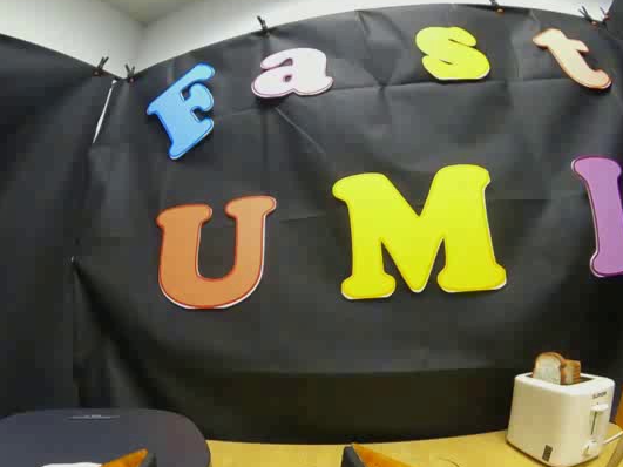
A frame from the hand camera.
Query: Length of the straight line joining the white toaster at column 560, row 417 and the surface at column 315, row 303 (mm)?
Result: That's roughly 514 millimeters.
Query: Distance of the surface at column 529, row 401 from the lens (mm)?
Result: That's 496 millimeters.
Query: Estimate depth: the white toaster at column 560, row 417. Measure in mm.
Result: About 406 millimeters.
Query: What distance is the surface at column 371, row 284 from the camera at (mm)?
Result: The camera is 706 millimeters from the surface at column 371, row 284.
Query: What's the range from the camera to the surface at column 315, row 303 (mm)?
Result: Close to 724 millimeters.
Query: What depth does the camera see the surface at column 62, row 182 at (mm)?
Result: Depth: 900 millimeters.
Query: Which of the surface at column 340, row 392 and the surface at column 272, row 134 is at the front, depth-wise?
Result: The nearer one is the surface at column 340, row 392.
